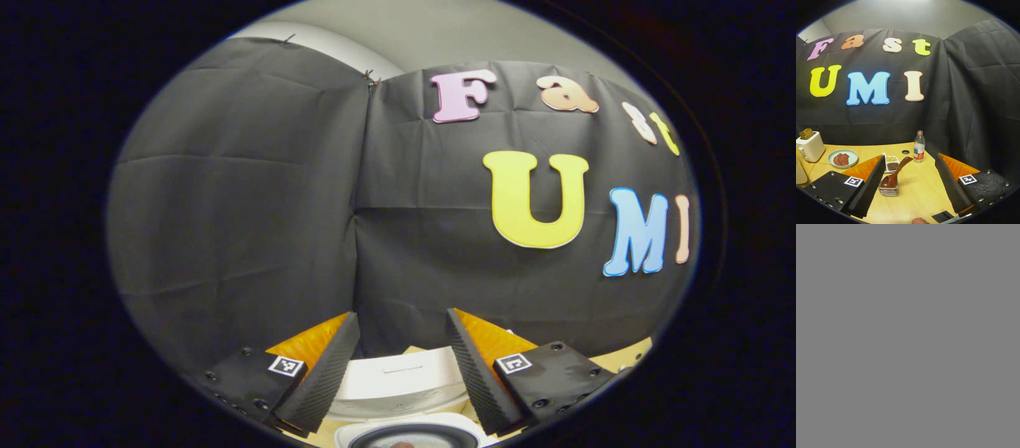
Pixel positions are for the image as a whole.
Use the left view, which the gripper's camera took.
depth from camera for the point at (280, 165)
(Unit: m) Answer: 0.570 m
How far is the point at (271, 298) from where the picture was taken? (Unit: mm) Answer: 544 mm
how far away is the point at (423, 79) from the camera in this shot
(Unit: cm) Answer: 72.6 cm
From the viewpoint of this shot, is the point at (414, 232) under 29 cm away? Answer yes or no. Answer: no
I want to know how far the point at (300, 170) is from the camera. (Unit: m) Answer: 0.637 m
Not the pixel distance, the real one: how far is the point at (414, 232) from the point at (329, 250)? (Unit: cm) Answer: 34.9 cm
